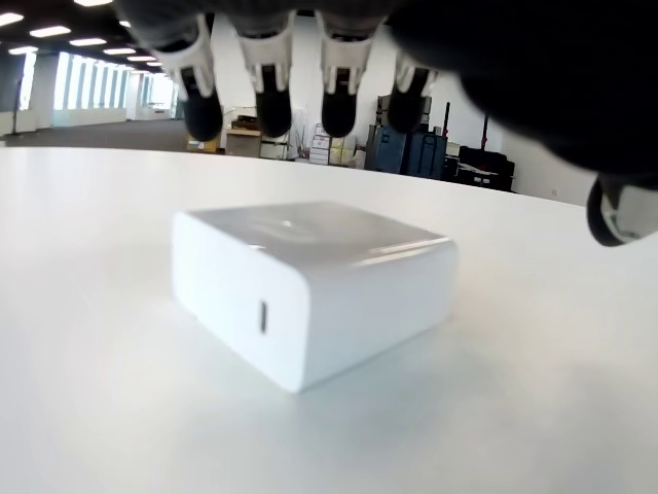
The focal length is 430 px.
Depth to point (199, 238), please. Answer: 11 cm
